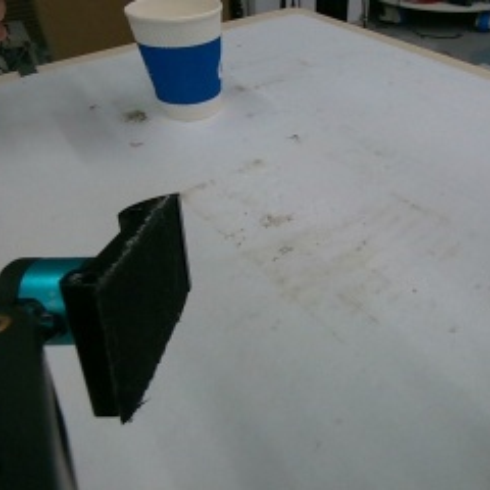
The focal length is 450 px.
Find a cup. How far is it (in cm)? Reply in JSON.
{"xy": [174, 25], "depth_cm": 35.1}
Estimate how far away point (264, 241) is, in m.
0.29
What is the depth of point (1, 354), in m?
0.06
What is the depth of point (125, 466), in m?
0.18
